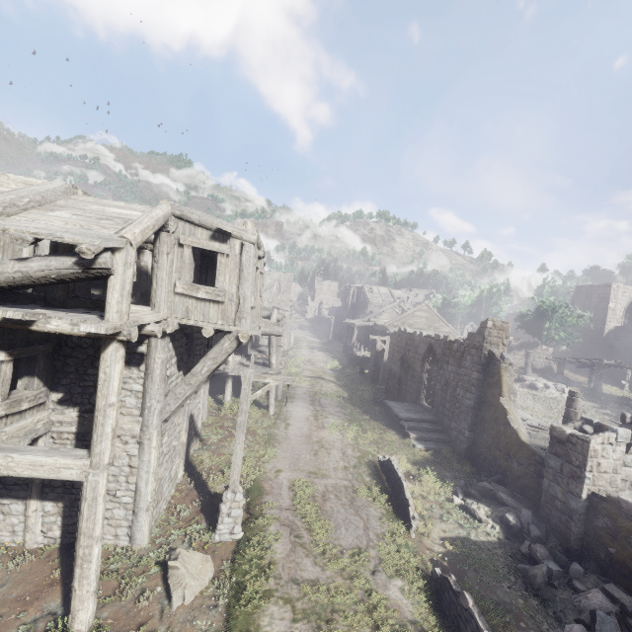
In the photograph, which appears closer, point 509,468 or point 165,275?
point 165,275

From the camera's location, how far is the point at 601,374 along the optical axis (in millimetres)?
25828

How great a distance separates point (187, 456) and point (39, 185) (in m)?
9.79

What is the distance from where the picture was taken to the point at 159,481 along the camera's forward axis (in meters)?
9.18

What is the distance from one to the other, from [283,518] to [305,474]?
8.24ft

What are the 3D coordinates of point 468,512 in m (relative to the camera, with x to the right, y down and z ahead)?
(5.51, 7.08, 11.41)

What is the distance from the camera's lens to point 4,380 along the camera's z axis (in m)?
6.66

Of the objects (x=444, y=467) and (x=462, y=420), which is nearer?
(x=444, y=467)

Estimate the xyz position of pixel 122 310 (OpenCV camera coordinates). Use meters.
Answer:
(-3.86, -0.11, 6.32)

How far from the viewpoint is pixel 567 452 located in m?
10.2

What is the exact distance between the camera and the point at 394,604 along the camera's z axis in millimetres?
7594

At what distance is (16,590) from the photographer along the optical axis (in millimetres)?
7188

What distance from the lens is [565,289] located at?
6406cm

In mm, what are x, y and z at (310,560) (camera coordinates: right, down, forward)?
(-146, 6568, 8492)

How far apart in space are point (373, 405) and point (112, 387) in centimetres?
1791

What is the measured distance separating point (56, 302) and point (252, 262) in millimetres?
5007

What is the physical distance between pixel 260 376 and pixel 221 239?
13.2 feet

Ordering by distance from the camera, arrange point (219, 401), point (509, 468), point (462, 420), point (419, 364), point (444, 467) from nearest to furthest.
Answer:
point (509, 468), point (444, 467), point (462, 420), point (219, 401), point (419, 364)

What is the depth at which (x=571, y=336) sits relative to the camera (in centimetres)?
3152

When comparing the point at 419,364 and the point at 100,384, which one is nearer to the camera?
the point at 100,384

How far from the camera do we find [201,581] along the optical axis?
7633 millimetres

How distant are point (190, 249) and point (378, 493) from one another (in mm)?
10637

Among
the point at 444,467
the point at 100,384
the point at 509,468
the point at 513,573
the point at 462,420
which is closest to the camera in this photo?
the point at 100,384
